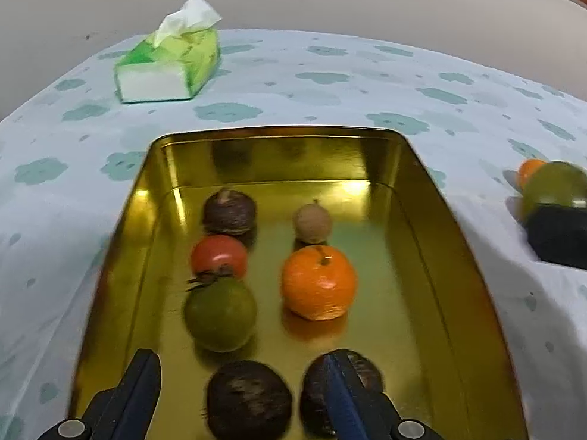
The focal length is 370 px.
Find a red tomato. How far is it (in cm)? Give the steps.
Pixel: (212, 252)
Opposite edges: (192, 253), (247, 257)
Span in pixels = √((247 - 192)² + (257 - 253)²) = 55 px
Actual span ≈ 3.0 cm
Depth = focal length · actual span / span in pixels = 370 · 3.0 / 55 = 20.2 cm
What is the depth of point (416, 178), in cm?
21.0
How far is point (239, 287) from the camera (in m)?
0.175
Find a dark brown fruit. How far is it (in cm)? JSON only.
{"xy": [249, 400], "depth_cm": 14.0}
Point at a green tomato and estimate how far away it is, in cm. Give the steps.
Pixel: (219, 309)
Opposite edges: (187, 330), (255, 301)
Span in pixels = √((255 - 187)² + (330 - 301)²) = 74 px
Actual span ≈ 3.5 cm
Depth = focal length · actual span / span in pixels = 370 · 3.5 / 74 = 17.5 cm
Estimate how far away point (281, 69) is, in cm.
43.7
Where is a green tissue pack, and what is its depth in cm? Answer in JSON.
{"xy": [176, 59], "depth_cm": 35.7}
